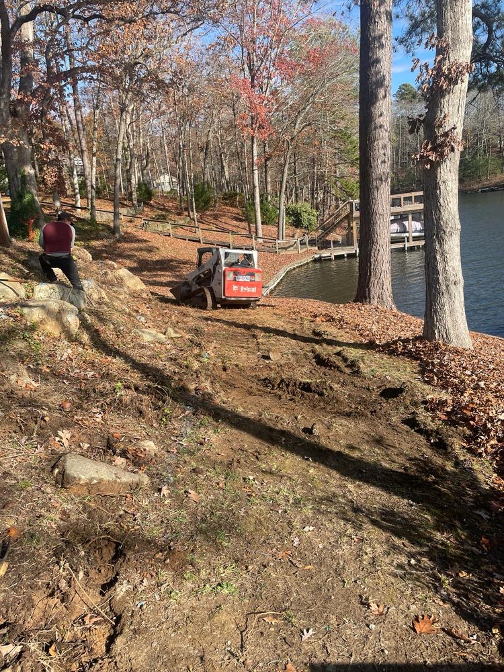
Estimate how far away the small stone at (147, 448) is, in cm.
473.2
